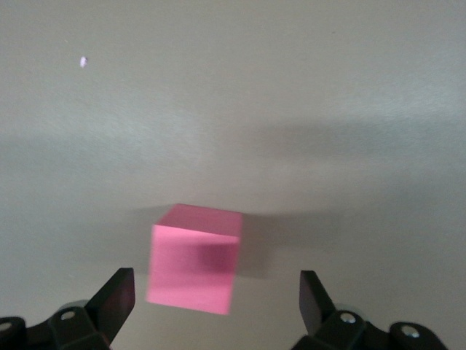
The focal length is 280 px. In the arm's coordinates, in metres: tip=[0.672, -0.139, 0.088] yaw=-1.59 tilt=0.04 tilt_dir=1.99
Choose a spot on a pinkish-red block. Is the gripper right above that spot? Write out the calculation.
Pinkish-red block: at (194, 267)
Spot straight below the gripper: (222, 262)
Error right in the picture ≈ -0.020 m
Error up in the picture ≈ -0.004 m
Picture right, in the arm's axes = (cos(yaw), sin(yaw)) = (cos(-1.59), sin(-1.59)) = (-0.019, -1.000)
Picture up, in the arm's axes = (-sin(yaw), cos(yaw)) = (1.000, -0.019)
Move = error right × picture right + error up × picture up = -0.020 × (-0.019, -1.000) + (-0.004) × (1.000, -0.019) = (-0.004, 0.020) m
New position = tip + move = (0.672, -0.139) + (-0.004, 0.020) = (0.668, -0.119) m
Distance to move = √((-0.004)² + 0.020²) = 0.02040 m
Lined up (within 0.02 m)? 0.02040 ≥ 0.02, so no
